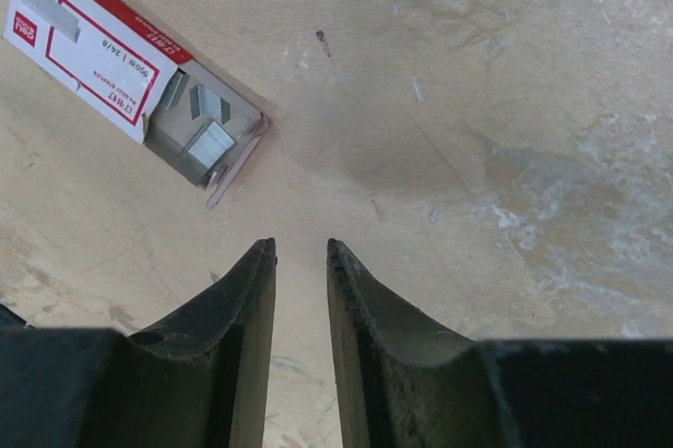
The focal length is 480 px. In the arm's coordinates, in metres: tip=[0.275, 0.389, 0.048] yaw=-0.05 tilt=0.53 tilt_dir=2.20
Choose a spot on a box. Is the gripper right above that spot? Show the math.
Box: at (73, 26)
Where the gripper would land: (332, 223)
Offset right in the picture: about -0.090 m
Offset up in the picture: about 0.071 m
Picture right, in the arm's axes = (cos(yaw), sin(yaw)) = (cos(-0.05), sin(-0.05)) = (0.999, -0.050)
Picture up, in the arm's axes = (-sin(yaw), cos(yaw)) = (0.050, 0.999)
Move = offset right * picture right + offset up * picture up = -0.090 * (0.999, -0.050) + 0.071 * (0.050, 0.999) = (-0.086, 0.075) m
Target = tip + move = (0.275, 0.389) + (-0.086, 0.075) = (0.189, 0.464) m
Distance to move = sqrt((-0.086)^2 + 0.075^2) = 0.114 m
Lined up (within 0.02 m)? 0.114 >= 0.02, so no
